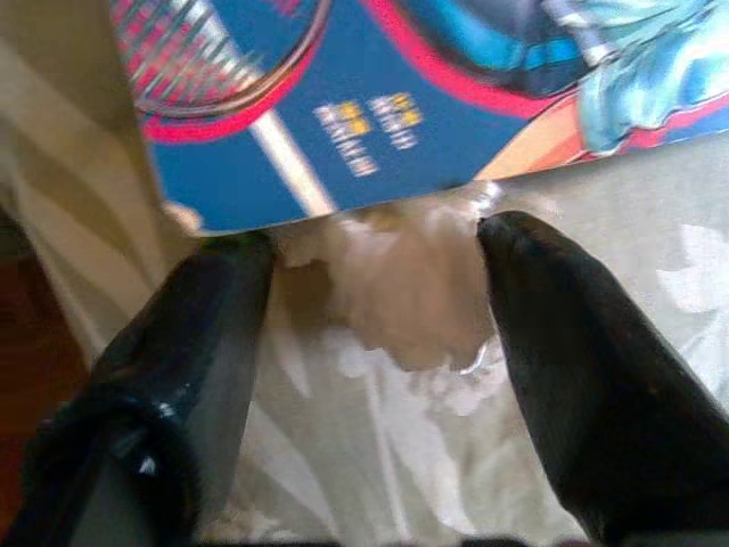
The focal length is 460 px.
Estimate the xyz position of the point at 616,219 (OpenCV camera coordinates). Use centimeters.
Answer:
(7.4, -1.5, 13.1)

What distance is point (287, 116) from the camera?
8.1 centimetres

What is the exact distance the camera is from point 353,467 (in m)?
0.13

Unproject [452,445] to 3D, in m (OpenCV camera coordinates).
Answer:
(0.027, 0.053, 0.138)

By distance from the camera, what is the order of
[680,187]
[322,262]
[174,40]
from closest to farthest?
[174,40]
[322,262]
[680,187]

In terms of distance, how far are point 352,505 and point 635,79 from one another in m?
0.14

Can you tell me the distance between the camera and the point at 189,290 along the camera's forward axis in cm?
6.8

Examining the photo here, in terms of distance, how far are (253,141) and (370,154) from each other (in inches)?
0.85

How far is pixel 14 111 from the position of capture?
0.09 metres

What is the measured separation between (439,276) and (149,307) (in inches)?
2.34

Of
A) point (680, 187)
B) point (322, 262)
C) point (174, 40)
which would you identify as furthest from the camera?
point (680, 187)

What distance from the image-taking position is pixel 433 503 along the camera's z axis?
0.14 meters

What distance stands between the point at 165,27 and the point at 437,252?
6.6 centimetres

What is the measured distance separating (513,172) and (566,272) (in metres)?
0.04

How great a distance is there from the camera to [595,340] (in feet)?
0.20

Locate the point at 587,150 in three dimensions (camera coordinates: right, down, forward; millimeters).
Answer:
(53, -28, 106)

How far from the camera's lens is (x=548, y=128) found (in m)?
0.10

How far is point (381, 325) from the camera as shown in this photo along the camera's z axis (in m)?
0.11

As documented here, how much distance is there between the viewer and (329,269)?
101 mm

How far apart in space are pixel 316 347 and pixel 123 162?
0.196ft

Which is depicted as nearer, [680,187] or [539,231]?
[539,231]

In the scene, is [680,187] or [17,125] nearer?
[17,125]

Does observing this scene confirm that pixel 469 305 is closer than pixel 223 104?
No
